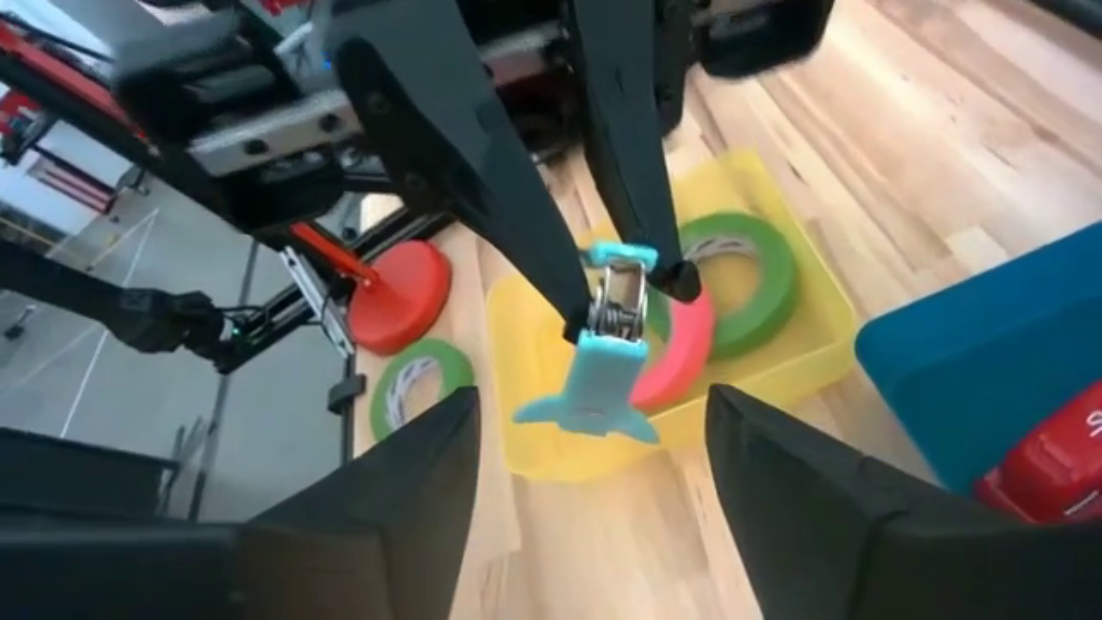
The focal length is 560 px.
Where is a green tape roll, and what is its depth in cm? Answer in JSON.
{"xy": [431, 353], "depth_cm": 58.3}
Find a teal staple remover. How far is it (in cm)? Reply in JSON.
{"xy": [591, 410], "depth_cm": 11.1}
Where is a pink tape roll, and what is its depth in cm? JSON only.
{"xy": [663, 381], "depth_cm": 39.9}
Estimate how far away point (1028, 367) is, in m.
0.320
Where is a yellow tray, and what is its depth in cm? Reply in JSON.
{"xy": [804, 359], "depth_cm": 33.2}
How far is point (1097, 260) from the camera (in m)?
0.296
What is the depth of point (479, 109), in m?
0.117
